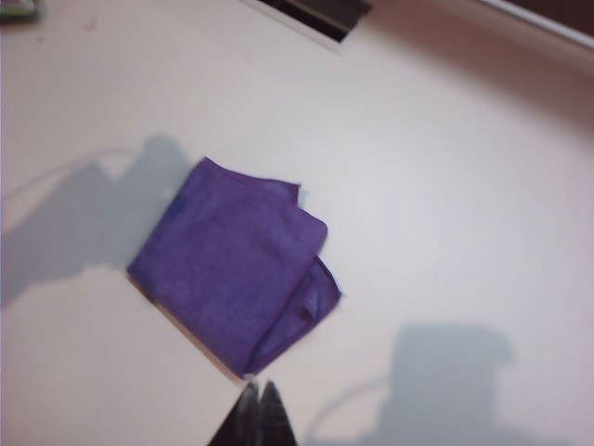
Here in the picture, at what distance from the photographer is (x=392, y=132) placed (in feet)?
1.505

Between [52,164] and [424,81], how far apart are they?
1.452 ft

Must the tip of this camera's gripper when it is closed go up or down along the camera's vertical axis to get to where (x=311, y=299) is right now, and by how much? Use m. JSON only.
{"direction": "down", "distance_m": 0.034}

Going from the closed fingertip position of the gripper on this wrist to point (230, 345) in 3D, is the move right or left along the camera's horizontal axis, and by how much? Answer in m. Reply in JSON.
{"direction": "left", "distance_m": 0.053}

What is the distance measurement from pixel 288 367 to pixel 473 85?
0.357m

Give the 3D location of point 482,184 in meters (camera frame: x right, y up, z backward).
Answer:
(0.180, 0.037, -0.423)

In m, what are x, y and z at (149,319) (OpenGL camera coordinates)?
(-0.149, -0.095, -0.414)

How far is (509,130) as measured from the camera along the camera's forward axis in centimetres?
44.2

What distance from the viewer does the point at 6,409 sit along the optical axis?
1.300ft

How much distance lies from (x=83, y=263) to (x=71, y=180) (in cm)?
10.6

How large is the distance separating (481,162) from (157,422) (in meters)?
0.396

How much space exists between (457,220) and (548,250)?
8.4 cm

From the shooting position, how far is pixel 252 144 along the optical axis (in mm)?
476

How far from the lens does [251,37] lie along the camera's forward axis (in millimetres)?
538

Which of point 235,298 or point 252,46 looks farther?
point 252,46

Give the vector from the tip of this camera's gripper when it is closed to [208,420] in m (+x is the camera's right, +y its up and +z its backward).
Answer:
(-0.073, -0.137, -0.276)

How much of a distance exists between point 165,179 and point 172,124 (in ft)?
0.240

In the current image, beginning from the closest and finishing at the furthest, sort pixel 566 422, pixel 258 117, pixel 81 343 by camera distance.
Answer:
pixel 566 422, pixel 81 343, pixel 258 117

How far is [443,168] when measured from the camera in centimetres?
43.5

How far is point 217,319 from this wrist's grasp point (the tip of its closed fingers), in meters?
0.297

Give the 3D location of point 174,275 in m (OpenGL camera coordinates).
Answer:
(-0.124, -0.052, -0.410)

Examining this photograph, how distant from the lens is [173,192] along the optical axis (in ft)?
1.526

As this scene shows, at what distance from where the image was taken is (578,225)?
39.5 cm

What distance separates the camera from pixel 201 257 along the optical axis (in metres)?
0.418

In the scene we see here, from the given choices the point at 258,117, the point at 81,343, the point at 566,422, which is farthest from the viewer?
the point at 258,117

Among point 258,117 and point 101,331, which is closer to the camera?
point 101,331
